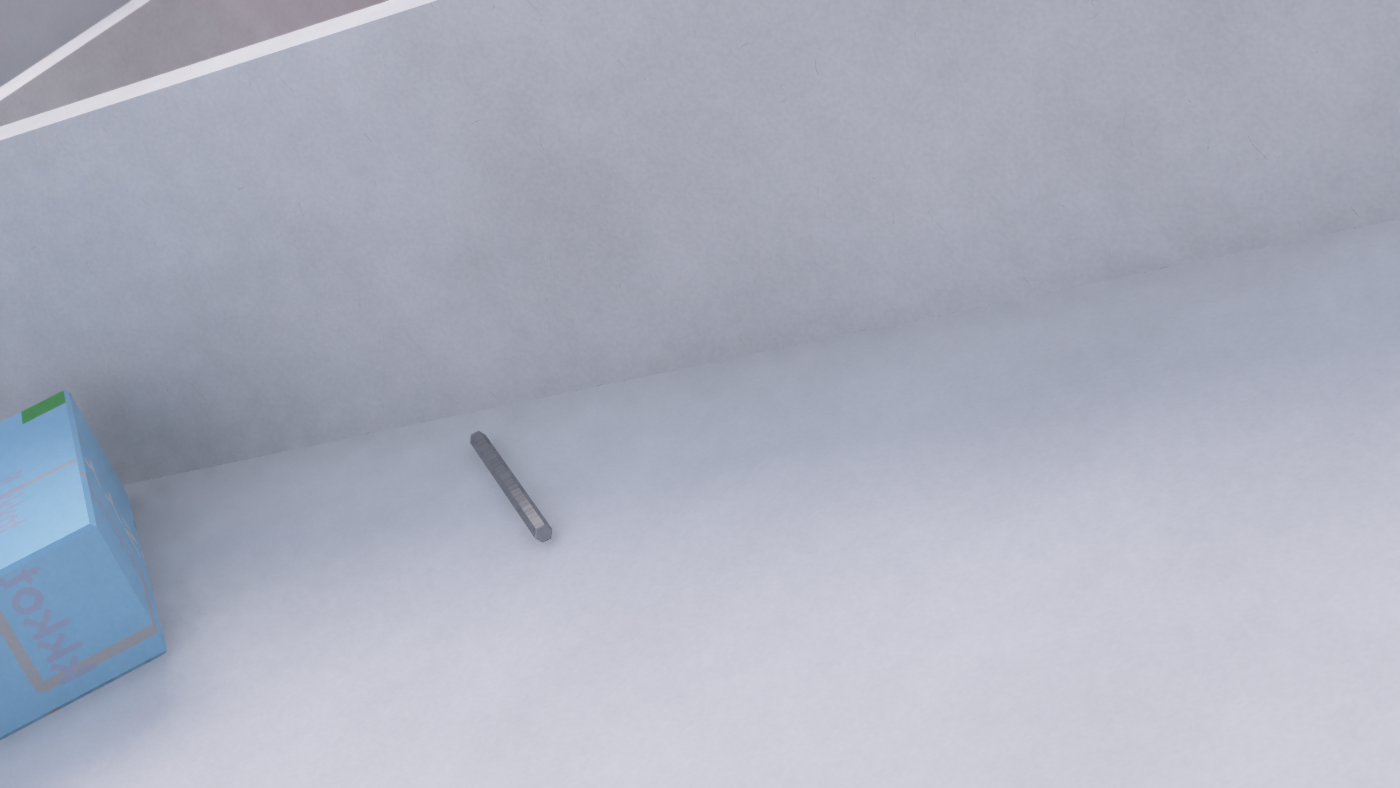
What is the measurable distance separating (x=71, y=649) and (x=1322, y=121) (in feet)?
0.70

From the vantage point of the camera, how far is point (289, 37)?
0.41 meters

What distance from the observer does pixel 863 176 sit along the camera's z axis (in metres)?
0.37

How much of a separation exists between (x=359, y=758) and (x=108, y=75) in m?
0.24

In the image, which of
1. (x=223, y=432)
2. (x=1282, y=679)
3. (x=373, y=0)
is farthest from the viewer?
(x=373, y=0)

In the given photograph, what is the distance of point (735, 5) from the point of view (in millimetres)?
361

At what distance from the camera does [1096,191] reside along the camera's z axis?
0.35 meters

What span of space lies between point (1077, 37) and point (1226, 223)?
0.122 feet

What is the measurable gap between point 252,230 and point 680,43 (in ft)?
0.32

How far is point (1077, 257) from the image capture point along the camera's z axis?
0.36 metres

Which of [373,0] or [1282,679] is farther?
[373,0]

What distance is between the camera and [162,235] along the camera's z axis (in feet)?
1.41

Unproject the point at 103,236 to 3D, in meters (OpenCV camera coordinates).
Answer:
(-0.113, -0.030, 0.434)

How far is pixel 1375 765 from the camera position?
230mm

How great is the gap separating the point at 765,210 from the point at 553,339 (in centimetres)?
5.2

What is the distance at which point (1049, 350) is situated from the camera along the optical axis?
34.8 cm

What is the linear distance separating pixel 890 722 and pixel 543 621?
77 millimetres

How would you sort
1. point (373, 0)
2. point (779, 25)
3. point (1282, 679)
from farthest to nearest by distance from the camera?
point (373, 0) > point (779, 25) > point (1282, 679)

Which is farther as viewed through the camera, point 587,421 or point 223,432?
point 223,432

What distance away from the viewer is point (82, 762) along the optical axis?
354 millimetres

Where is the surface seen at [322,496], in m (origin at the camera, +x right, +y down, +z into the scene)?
(-0.069, 0.019, 0.415)

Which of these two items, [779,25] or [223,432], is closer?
[779,25]

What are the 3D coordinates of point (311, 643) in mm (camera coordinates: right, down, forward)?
(-61, 39, 360)
